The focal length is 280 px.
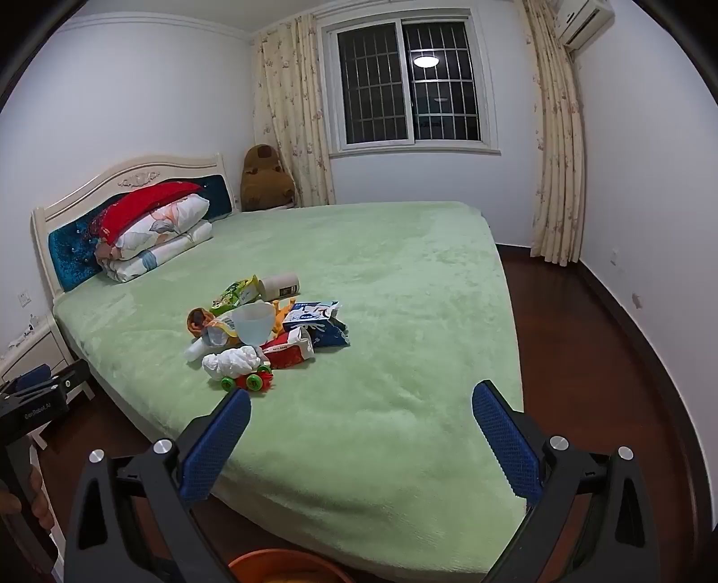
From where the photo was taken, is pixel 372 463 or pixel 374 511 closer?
pixel 374 511

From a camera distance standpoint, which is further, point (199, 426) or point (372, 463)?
point (372, 463)

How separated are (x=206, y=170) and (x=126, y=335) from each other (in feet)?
6.731

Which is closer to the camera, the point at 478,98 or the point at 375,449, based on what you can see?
the point at 375,449

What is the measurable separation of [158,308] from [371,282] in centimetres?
56.8

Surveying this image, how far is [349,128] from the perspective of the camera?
232.5cm

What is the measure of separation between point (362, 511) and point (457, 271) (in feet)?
1.681

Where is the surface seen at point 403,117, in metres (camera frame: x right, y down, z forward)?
(0.393, -1.824, 2.107)

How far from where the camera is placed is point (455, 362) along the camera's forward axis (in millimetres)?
339

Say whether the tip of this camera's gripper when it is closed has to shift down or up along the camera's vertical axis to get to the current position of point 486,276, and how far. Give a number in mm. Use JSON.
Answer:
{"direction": "up", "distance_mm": 113}

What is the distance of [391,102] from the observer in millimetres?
2077

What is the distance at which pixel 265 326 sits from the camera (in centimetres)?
35.8

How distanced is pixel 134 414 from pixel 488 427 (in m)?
0.575

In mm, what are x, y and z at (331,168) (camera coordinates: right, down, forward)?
(-285, -1366, 2370)

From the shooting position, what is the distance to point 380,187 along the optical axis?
2.317 m

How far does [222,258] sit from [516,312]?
146.7cm

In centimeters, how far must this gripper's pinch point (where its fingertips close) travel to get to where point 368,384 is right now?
18.6

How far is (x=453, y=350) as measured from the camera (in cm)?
35.8

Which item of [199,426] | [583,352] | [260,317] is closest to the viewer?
[199,426]

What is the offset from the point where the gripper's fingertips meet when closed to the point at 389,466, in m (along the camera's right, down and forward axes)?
(0.024, 0.103, 0.092)

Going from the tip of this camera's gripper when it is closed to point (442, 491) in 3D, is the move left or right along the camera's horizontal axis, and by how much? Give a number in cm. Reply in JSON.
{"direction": "right", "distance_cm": 7.2}

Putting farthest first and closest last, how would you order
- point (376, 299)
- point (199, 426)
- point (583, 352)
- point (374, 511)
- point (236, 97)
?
point (236, 97) > point (583, 352) > point (376, 299) > point (374, 511) > point (199, 426)

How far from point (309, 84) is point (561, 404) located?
2.939 meters

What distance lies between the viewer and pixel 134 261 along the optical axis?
99.8cm

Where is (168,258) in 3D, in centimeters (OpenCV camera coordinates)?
(-100.5, -27.7, 116.2)

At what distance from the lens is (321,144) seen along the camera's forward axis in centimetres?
218.1

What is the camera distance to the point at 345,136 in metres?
2.294
